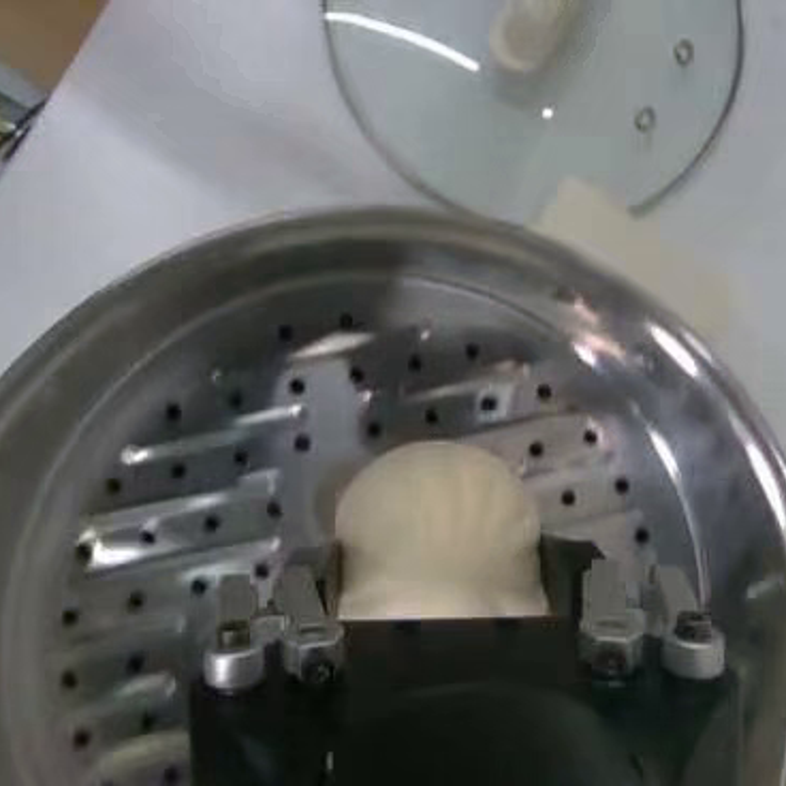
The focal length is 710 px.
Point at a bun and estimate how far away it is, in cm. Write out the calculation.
Pixel: (436, 532)
Edge pixels: (336, 532), (539, 528)
Span in the image = √((539 - 336)² + (532 - 528)²) = 203 px
Physical span ≈ 6.8 cm
Depth = focal length × physical span / span in the image = 710 × 6.8 / 203 = 23.8 cm
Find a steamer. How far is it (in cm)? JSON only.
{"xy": [742, 492], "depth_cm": 25.2}
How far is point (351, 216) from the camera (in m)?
0.242
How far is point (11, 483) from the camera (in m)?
0.237
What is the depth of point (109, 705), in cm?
26.9
